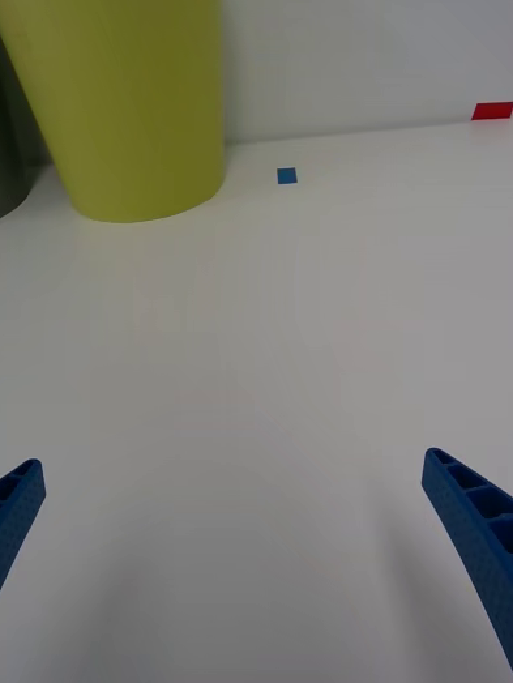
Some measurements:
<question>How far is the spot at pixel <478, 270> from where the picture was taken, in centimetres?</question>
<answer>36.4 cm.</answer>
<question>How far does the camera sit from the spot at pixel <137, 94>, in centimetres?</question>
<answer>38.5 cm.</answer>
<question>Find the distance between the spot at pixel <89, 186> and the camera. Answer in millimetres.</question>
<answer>438 mm.</answer>
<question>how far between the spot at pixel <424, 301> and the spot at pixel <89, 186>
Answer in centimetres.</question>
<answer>29.5 cm.</answer>
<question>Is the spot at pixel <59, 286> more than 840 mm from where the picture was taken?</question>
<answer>No.</answer>
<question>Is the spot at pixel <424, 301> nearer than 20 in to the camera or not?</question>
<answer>Yes.</answer>
